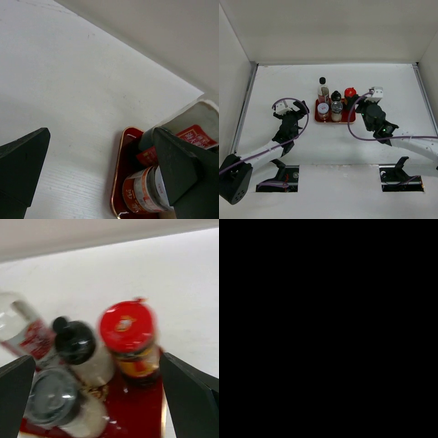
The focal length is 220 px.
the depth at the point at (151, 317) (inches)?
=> 9.4 inches
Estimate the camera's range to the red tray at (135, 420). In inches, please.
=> 12.4 inches
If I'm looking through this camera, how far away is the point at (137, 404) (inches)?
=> 12.9 inches
